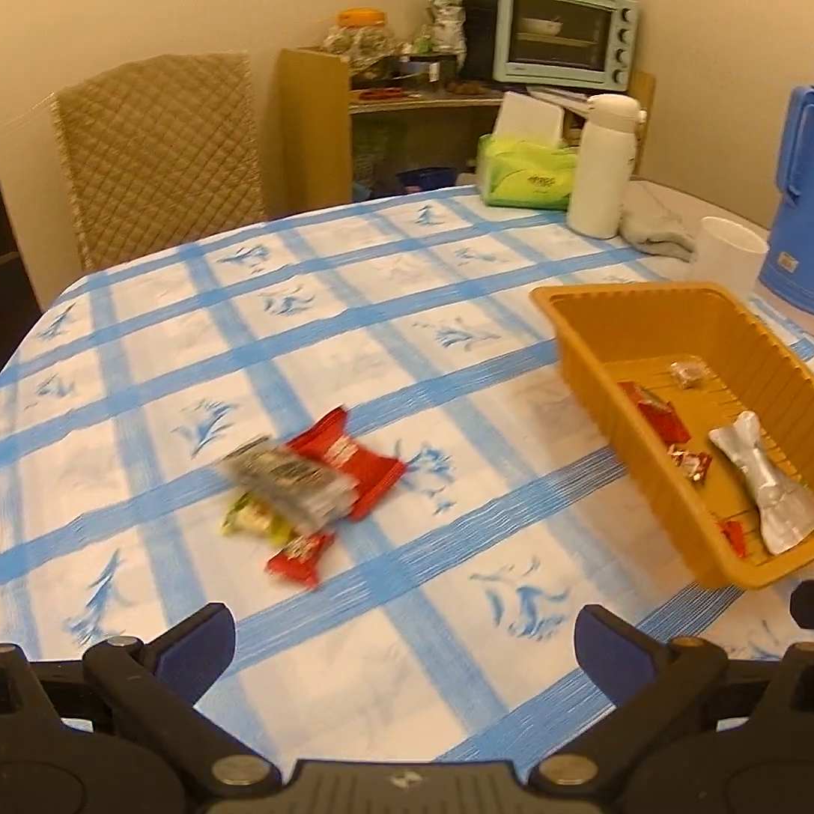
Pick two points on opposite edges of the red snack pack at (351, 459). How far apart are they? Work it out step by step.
Actual span ~ 6.3 cm
Opposite edges: (318, 421), (382, 495)
Apparent span = sqrt((382 - 318)**2 + (495 - 421)**2) = 98 px
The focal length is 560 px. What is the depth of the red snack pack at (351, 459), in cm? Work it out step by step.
Distance from the camera = focal length * actual span / apparent span = 560 * 6.3 / 98 = 36.0 cm
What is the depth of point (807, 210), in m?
0.499
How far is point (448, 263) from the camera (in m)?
0.561
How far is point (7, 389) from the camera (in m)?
0.422
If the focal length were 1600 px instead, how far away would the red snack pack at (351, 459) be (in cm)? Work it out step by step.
Distance from the camera = focal length * actual span / apparent span = 1600 * 6.3 / 98 = 102.9 cm
